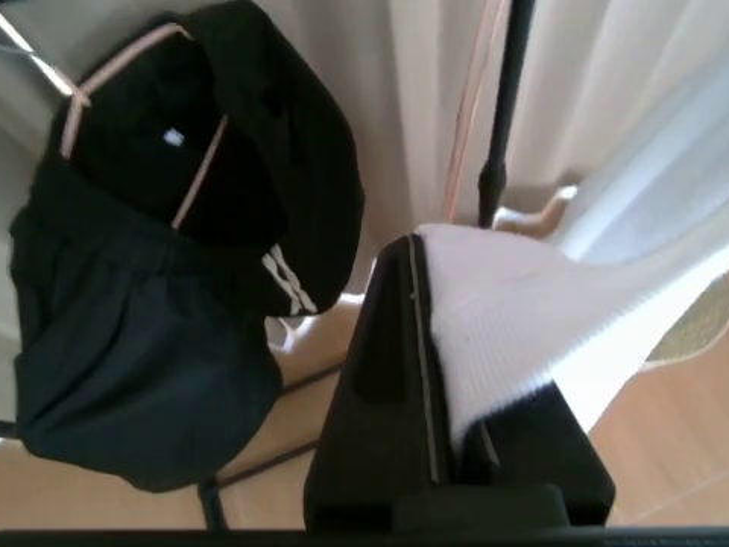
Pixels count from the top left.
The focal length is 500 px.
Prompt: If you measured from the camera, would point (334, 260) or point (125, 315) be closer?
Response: point (125, 315)

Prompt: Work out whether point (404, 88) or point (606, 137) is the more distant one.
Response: point (606, 137)

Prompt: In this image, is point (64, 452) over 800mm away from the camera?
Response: No.

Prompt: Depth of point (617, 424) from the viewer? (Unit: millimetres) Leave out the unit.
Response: 1156

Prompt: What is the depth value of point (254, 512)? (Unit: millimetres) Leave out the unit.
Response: 1198

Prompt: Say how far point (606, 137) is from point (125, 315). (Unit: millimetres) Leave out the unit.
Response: 1159

